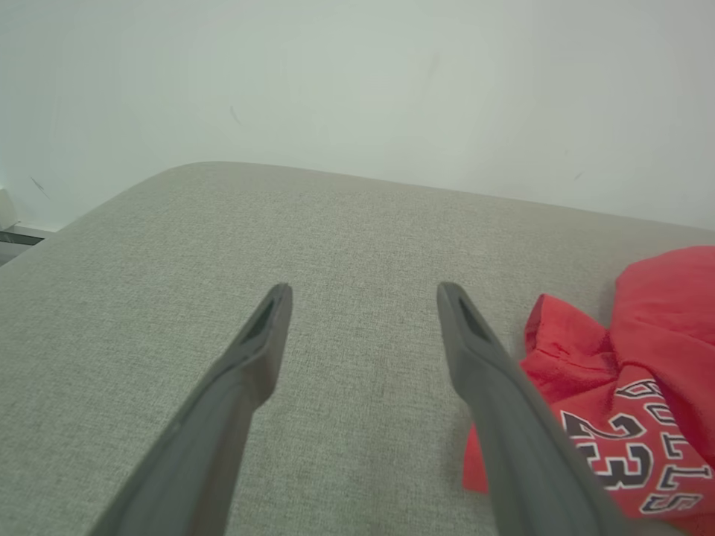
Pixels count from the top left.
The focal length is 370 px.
What depth would a depth sensor at the camera report for the surface at (485, 255)? Roughly is fine.
About 309mm.
Camera-to-surface at (694, 444) range? Roughly is fine.
About 157mm.
Of the surface at (291, 56) and the surface at (310, 265), which one is farther from the camera?
The surface at (291, 56).
I want the one farther from the camera, the surface at (299, 464) or the surface at (620, 161).
The surface at (620, 161).
